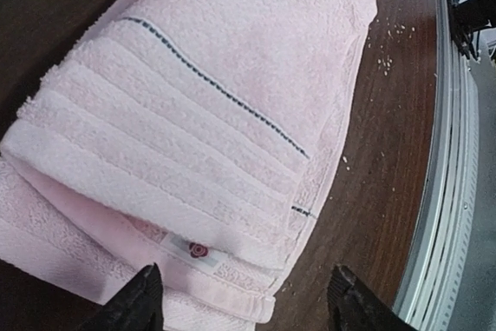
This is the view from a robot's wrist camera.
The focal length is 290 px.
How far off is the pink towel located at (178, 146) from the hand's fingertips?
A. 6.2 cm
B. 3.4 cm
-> A
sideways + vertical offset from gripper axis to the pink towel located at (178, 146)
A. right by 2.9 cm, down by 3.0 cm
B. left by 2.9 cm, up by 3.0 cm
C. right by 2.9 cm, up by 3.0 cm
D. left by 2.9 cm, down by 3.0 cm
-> B
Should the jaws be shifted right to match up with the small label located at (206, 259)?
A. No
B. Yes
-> A
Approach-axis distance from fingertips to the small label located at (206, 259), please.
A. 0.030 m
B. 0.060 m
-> A
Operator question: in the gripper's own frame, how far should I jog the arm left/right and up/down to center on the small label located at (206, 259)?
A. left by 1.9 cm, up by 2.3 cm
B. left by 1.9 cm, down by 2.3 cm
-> B
